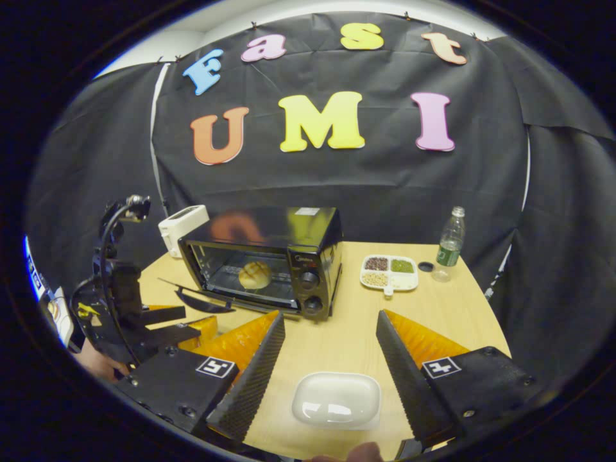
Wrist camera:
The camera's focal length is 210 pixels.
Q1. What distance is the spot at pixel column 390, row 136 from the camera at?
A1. 67.8 centimetres

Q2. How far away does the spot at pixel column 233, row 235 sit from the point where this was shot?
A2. 40.1 centimetres

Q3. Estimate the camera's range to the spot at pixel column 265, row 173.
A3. 85.0 centimetres

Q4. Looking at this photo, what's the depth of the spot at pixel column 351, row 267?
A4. 55.2 centimetres

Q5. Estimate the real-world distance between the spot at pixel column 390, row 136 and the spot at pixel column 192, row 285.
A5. 91.7 centimetres

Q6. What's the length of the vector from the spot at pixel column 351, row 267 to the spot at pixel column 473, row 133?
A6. 79.7 centimetres

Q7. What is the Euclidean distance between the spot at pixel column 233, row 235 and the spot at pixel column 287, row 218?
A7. 13.1 centimetres

